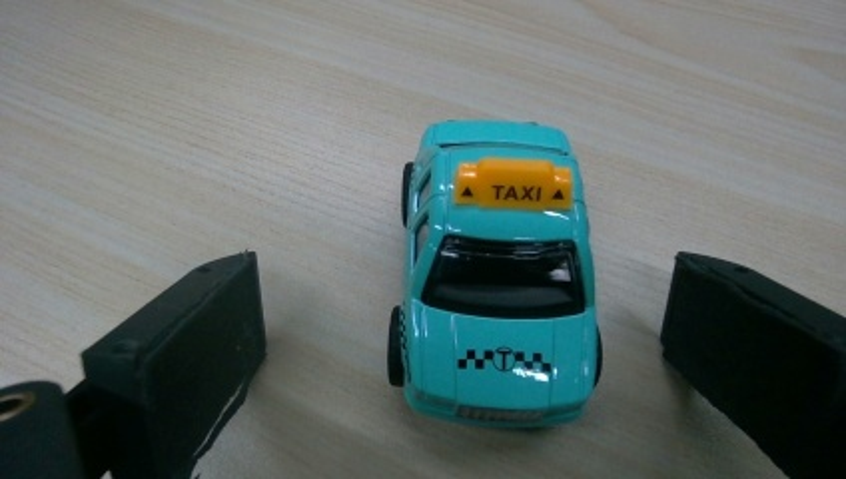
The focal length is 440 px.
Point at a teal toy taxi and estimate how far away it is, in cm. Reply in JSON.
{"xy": [495, 344], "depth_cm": 7.5}
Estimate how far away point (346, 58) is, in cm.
14.3
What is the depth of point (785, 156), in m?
0.123
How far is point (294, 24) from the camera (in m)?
0.151
